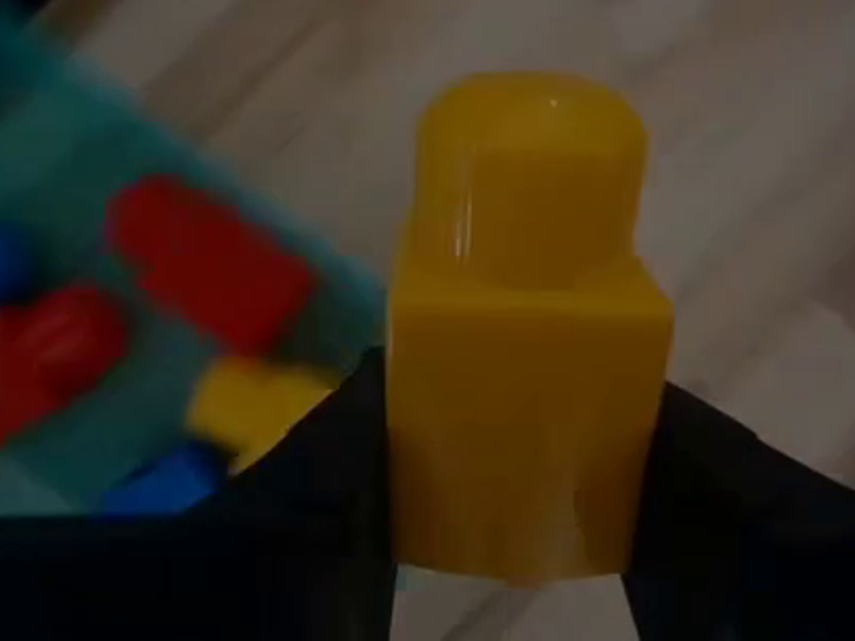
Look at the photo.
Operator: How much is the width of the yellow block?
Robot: approx. 1.3 inches
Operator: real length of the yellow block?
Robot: approx. 2.5 inches
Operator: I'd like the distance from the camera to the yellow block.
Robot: approx. 3.0 inches
